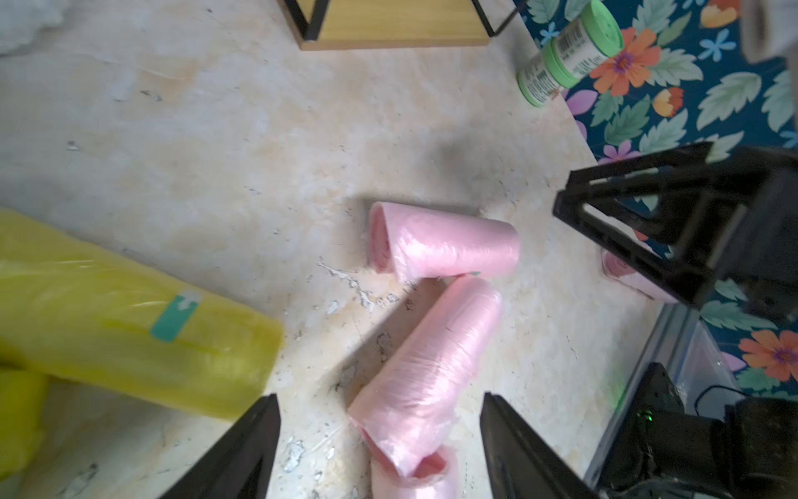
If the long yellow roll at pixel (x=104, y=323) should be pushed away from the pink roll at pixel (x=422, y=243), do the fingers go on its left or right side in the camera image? Right.
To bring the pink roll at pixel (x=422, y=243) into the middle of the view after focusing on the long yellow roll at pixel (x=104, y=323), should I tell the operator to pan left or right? Right.
